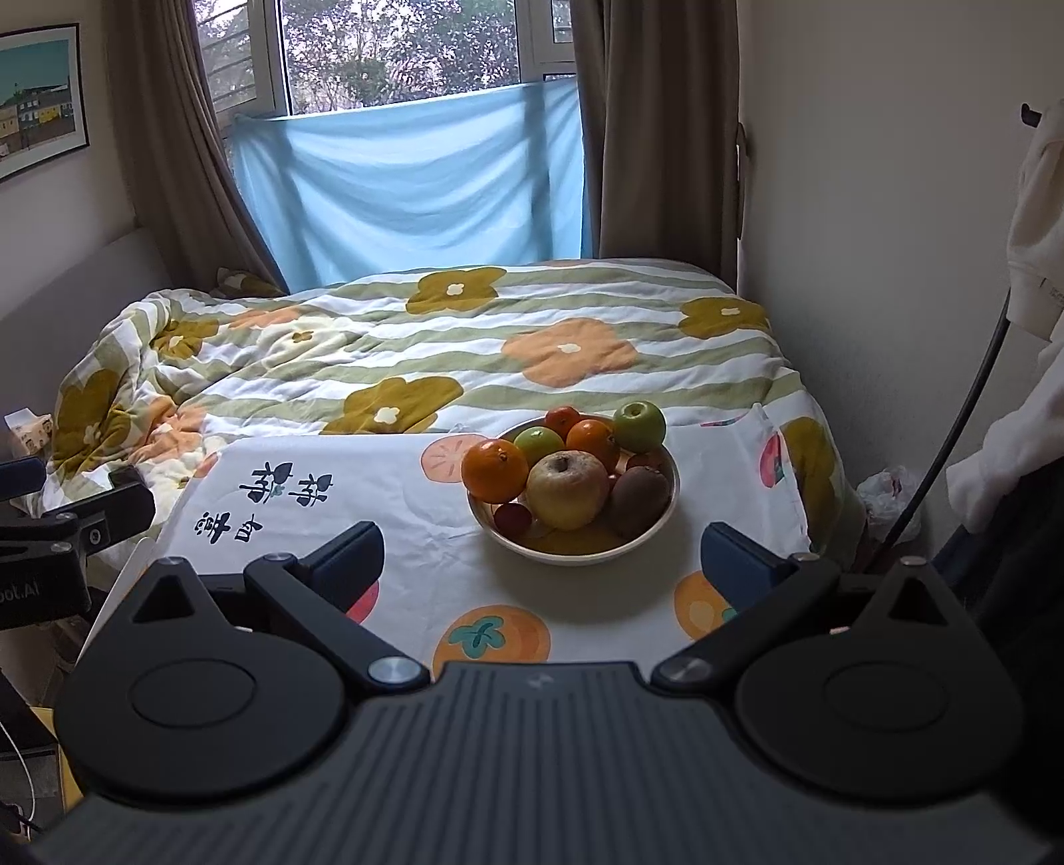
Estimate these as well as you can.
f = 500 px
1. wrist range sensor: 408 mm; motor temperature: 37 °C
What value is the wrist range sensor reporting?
408 mm
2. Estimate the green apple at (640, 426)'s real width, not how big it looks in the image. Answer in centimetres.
5.2 centimetres
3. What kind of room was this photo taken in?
A bedroom
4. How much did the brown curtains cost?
I can't tell the price of the curtains from a photo.
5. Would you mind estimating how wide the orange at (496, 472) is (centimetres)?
6.1 centimetres
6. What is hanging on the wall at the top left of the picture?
A framed picture
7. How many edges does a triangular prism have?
A triangular prism has nine edges.
